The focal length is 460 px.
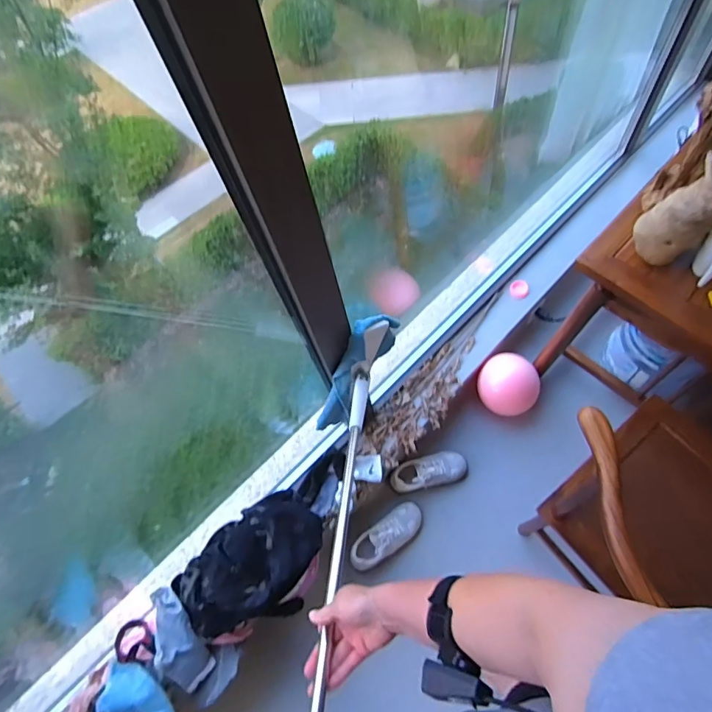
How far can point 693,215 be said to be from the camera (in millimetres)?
779

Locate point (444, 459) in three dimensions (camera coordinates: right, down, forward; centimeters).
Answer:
(28.4, 31.3, 143.8)

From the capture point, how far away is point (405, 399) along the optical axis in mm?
1424

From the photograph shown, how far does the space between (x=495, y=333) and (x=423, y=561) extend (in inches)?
29.02

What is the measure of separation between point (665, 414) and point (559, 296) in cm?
54.7

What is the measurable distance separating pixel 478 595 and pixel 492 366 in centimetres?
106.8

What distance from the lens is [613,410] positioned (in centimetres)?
140.5

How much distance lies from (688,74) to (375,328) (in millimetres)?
1887

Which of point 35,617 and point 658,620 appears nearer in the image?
point 658,620

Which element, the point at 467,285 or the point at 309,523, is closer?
the point at 309,523

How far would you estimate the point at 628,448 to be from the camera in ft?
3.641

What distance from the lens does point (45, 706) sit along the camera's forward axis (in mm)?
1261

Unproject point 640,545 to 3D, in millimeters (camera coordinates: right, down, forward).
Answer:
(739, 481, 1168)

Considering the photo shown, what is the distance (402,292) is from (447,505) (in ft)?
2.400

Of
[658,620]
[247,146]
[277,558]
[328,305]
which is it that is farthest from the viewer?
[277,558]

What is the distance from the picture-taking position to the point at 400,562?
1.402m

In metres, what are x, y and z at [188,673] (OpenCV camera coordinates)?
(-0.364, 0.702, 1.126)

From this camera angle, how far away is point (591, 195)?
166.9 cm

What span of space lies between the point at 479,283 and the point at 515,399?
42.0cm

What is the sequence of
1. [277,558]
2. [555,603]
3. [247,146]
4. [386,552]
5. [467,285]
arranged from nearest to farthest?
[555,603] < [247,146] < [277,558] < [386,552] < [467,285]

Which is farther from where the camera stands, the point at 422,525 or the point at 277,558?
the point at 422,525

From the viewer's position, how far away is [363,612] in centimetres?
59.8

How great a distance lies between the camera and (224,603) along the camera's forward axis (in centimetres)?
109.5
